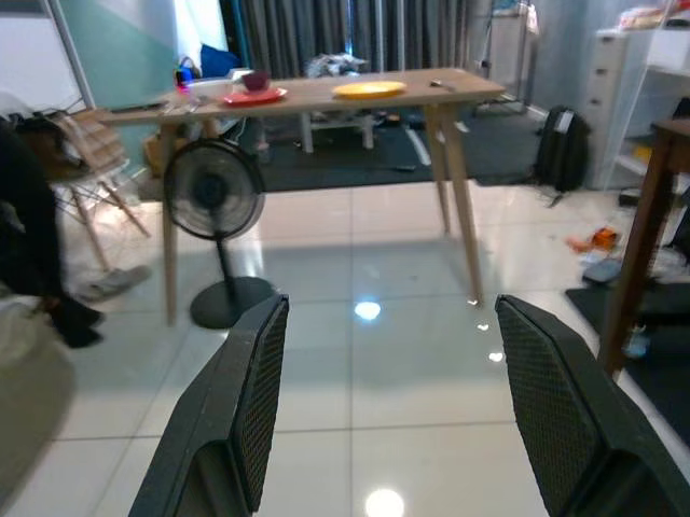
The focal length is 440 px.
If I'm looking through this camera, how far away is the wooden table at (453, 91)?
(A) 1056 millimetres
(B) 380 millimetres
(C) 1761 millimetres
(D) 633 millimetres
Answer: (A) 1056 millimetres
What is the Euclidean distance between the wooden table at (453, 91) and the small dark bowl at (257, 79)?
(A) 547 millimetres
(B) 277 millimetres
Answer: (A) 547 millimetres
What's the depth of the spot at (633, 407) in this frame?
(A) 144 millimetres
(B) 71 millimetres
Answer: (B) 71 millimetres
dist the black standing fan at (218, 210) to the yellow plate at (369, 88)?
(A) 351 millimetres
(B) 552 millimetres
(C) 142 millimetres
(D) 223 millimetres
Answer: (B) 552 millimetres
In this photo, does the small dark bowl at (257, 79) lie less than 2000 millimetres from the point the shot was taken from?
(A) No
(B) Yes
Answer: (B) Yes
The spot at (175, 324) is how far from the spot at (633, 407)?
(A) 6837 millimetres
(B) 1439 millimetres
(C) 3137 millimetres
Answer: (B) 1439 millimetres
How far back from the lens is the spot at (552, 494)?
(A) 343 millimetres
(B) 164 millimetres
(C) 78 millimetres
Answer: (C) 78 millimetres
